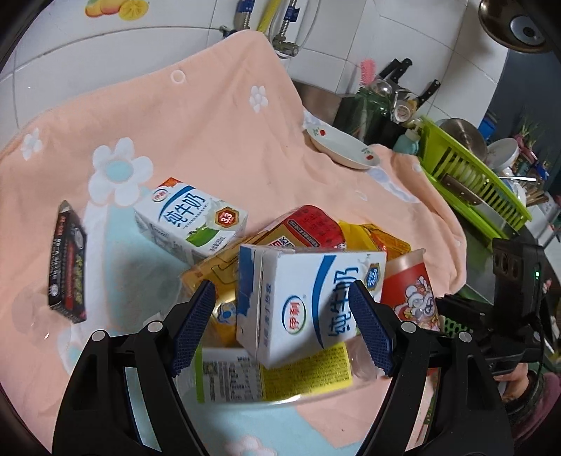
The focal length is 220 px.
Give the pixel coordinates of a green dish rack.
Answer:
[470, 182]

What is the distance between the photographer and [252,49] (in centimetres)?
27.1

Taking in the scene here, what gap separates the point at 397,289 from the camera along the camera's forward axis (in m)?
0.155

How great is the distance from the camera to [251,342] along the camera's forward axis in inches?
4.19

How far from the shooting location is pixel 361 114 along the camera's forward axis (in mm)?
540

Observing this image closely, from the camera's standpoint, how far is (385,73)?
1.789 feet

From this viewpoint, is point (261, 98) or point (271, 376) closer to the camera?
point (271, 376)

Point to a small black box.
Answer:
[68,263]

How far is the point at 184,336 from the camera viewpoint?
7.1 centimetres

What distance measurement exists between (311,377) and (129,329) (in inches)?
6.11

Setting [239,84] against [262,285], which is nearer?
[262,285]

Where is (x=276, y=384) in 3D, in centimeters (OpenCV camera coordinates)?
(-0.3, 9.3, 10.2)

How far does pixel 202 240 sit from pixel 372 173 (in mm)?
409

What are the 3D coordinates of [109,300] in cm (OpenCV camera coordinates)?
(-16.4, 7.1, 14.7)

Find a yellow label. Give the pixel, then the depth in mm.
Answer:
(274, 379), 104 mm

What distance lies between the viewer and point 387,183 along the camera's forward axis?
0.440 m

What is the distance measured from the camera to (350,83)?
0.523m

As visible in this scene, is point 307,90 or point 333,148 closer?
point 333,148

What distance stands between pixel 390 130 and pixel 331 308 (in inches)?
24.15

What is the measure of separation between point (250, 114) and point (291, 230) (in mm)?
244

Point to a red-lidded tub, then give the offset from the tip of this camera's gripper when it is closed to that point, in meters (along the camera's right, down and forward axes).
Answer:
(310, 228), offset (0.024, -0.033, 0.052)
